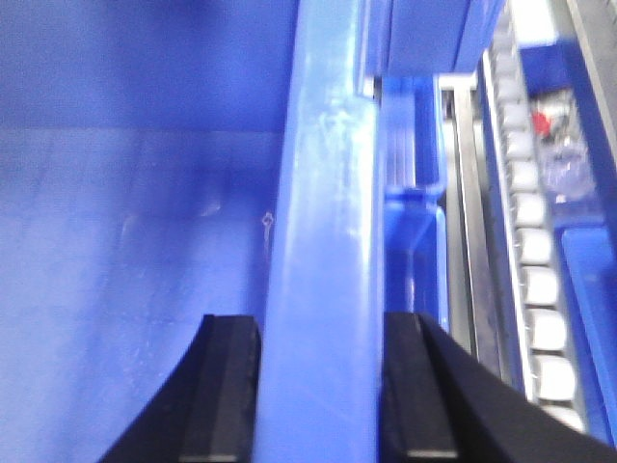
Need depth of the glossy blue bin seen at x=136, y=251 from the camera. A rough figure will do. Around 28 cm.
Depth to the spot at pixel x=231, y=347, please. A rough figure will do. That's 10 cm.
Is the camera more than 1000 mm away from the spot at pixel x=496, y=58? no
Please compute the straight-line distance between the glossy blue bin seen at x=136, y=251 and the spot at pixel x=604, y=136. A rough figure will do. Best guess: 38 cm.
